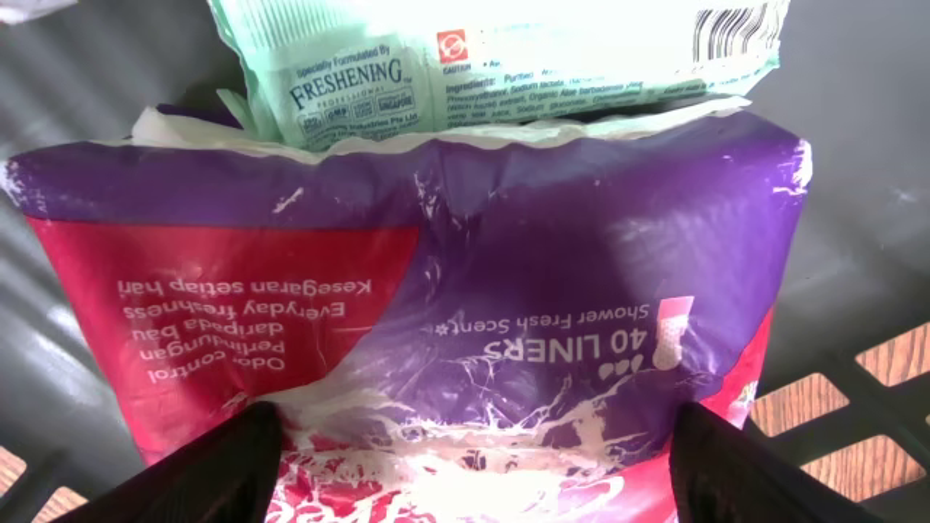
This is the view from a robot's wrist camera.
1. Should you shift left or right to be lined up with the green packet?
left
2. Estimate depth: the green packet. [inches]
3 inches
